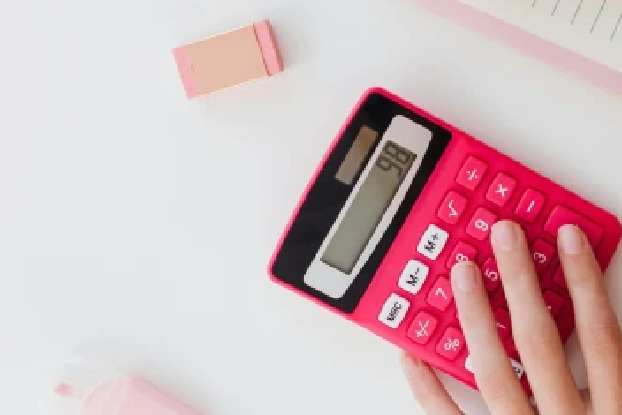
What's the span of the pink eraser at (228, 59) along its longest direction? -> 0.046 meters.
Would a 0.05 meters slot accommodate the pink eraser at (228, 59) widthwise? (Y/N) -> Y
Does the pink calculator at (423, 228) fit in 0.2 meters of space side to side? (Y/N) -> Y
